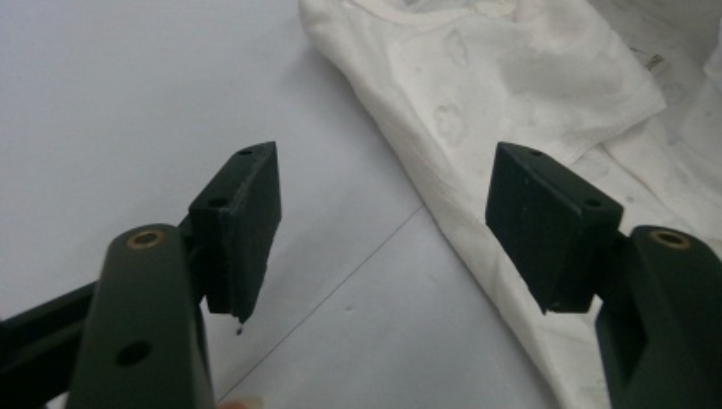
The spot at <700, 196> is more remote from the camera than the spot at <273, 266> by 0.04 m.
The spot at <188, 33> appears at a camera distance of 0.17 m.
The spot at <394, 382> lies at a distance from the spot at <683, 207> of about 0.16 m.
The spot at <394, 382> appears at a camera distance of 0.13 m.
